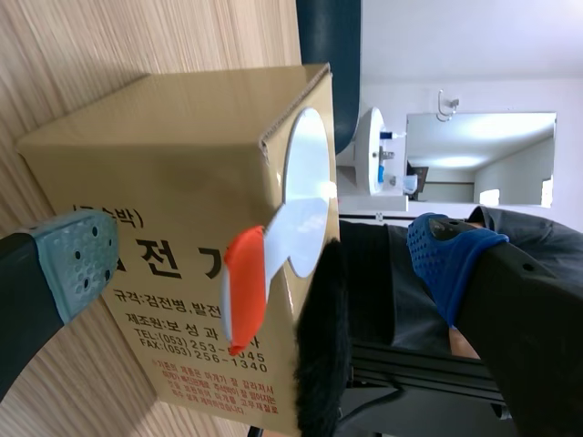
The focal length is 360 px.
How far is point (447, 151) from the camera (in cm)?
274.8
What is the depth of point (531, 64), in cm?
211.1
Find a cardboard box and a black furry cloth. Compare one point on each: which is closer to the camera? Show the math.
Cardboard box: at (165, 182), depth: about 11.9 cm
Black furry cloth: at (321, 365), depth: about 15.7 cm
Comparison: 11.9 < 15.7
Closer to the camera: cardboard box
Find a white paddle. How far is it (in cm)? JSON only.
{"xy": [305, 205], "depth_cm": 13.7}
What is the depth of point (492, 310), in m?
0.081
